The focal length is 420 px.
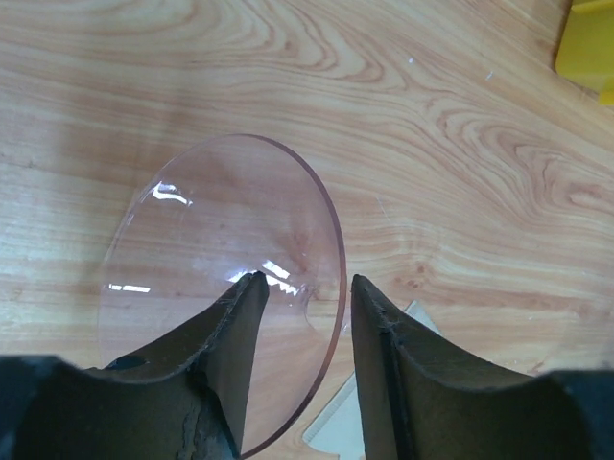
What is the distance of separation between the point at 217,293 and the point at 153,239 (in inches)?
1.65

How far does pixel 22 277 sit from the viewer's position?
0.17 m

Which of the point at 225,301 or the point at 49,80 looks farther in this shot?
the point at 49,80

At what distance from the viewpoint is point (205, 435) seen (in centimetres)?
6.8

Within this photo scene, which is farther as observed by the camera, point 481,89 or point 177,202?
point 481,89

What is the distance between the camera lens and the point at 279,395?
0.24 metres

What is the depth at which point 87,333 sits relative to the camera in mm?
182

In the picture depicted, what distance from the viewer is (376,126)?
8.98 inches

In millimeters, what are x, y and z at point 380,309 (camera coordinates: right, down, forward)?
(19, 20, 107)

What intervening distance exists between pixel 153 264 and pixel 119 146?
53mm

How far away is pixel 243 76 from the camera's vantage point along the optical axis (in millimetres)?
188

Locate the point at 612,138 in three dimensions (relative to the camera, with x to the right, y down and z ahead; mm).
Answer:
(253, -76, 340)

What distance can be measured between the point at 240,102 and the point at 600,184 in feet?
1.05

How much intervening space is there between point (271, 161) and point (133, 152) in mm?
62

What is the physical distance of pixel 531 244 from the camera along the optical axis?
1.057ft

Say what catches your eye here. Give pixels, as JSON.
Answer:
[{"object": "clear glass lid", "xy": [210, 220]}]

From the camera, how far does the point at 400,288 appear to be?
267 mm

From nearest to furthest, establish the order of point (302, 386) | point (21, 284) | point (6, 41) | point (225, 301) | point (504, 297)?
point (225, 301)
point (6, 41)
point (21, 284)
point (302, 386)
point (504, 297)
